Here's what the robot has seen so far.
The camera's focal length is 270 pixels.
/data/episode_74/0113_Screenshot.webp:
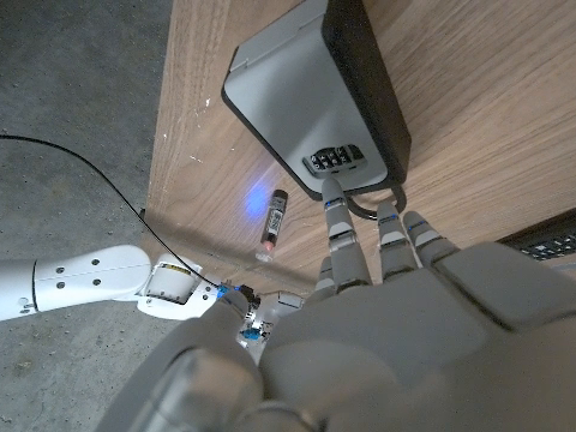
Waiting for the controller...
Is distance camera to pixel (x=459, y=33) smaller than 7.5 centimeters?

No.

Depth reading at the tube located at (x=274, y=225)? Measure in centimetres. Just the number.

29.3

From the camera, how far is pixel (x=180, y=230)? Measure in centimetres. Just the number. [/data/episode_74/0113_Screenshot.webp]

50.6

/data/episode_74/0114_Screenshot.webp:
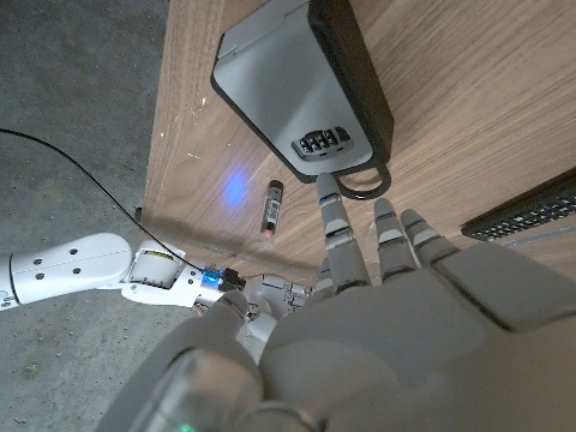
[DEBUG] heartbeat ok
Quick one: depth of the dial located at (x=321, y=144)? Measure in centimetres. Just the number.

20.6

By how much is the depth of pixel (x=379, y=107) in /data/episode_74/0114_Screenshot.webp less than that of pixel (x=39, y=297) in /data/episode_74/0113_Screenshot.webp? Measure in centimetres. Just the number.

17.7

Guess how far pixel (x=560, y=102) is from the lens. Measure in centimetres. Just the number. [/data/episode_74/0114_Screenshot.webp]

17.7

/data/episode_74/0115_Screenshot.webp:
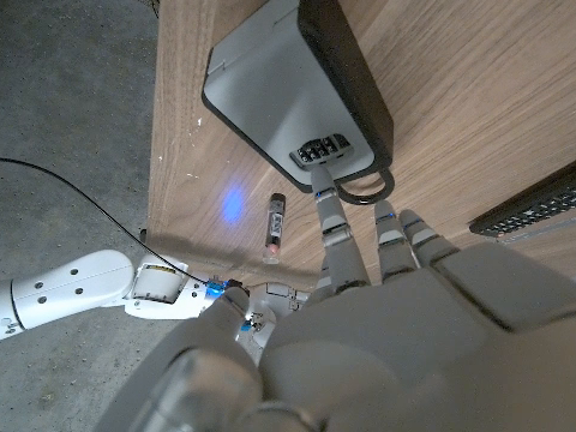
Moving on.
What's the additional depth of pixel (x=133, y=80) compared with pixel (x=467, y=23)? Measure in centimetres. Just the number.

77.1

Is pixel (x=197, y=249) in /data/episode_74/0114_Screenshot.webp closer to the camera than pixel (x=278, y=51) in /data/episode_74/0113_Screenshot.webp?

No.

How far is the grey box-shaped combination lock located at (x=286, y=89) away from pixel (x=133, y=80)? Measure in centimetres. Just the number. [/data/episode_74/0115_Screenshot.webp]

96.2

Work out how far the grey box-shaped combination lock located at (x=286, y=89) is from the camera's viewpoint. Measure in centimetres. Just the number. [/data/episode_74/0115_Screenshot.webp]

15.5

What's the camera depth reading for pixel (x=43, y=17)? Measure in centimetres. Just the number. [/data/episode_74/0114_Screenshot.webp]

81.0

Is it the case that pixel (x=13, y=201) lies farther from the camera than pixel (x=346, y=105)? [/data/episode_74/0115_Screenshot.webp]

Yes.

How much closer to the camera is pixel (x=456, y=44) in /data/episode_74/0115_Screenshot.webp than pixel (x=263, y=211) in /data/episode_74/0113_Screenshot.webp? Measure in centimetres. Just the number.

21.0

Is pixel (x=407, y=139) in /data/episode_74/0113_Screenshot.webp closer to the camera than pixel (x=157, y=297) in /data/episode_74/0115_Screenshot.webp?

Yes.

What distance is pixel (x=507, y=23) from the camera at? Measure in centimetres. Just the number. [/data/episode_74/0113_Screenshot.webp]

13.1

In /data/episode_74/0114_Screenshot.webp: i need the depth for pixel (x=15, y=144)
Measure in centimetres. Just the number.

70.1

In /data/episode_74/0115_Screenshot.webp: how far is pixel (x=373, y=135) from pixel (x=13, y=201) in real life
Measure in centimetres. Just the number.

85.5

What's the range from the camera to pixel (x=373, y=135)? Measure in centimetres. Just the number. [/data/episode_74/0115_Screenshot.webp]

17.7

